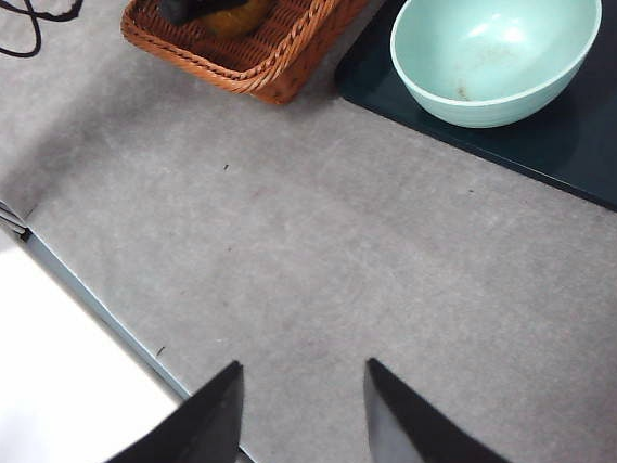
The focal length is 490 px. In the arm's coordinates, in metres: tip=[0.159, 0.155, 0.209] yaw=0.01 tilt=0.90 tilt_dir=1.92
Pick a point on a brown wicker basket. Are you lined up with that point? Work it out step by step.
Brown wicker basket: pixel (267, 64)
Going straight down, the gripper lands at: (428, 447)
Error right in the image ≈ -0.074 m
Error up in the image ≈ 0.250 m
Image right, in the arm's axes = (cos(yaw), sin(yaw)) = (cos(0.01), sin(0.01)) = (1.000, 0.010)
Image up, in the arm's axes = (-sin(yaw), cos(yaw)) = (-0.010, 1.000)
Move = error right · image right + error up · image up = -0.074 · (1.000, 0.010) + 0.250 · (-0.010, 1.000) = (-0.076, 0.249) m
New position = tip + move = (0.159, 0.155) + (-0.076, 0.249) = (0.083, 0.404) m
Length of the move = √((-0.076)² + 0.249²) = 0.260 m
Lined up (within 0.02 m)? 0.260 ≥ 0.02, so no
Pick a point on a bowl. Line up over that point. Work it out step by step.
Bowl: pixel (481, 64)
Going straight down, the gripper lands at: (428, 447)
Error right in the image ≈ 0.068 m
Error up in the image ≈ 0.255 m
Image right, in the arm's axes = (cos(yaw), sin(yaw)) = (cos(0.01), sin(0.01)) = (1.000, 0.010)
Image up, in the arm's axes = (-sin(yaw), cos(yaw)) = (-0.010, 1.000)
Move = error right · image right + error up · image up = 0.068 · (1.000, 0.010) + 0.255 · (-0.010, 1.000) = (0.065, 0.256) m
New position = tip + move = (0.159, 0.155) + (0.065, 0.256) = (0.224, 0.411) m
Length of the move = √(0.065² + 0.256²) = 0.264 m
Lined up before the move (within 0.02 m)? 0.264 ≥ 0.02, so no
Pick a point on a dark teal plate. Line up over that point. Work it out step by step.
Dark teal plate: pixel (578, 145)
Going straight down, the gripper lands at: (428, 447)
Error right in the image ≈ 0.113 m
Error up in the image ≈ 0.174 m
Image right, in the arm's axes = (cos(yaw), sin(yaw)) = (cos(0.01), sin(0.01)) = (1.000, 0.010)
Image up, in the arm's axes = (-sin(yaw), cos(yaw)) = (-0.010, 1.000)
Move = error right · image right + error up · image up = 0.113 · (1.000, 0.010) + 0.174 · (-0.010, 1.000) = (0.111, 0.175) m
New position = tip + move = (0.159, 0.155) + (0.111, 0.175) = (0.270, 0.330) m
Length of the move = √(0.111² + 0.175²) = 0.207 m
Lined up before the move (within 0.02 m)? 0.207 ≥ 0.02, so no
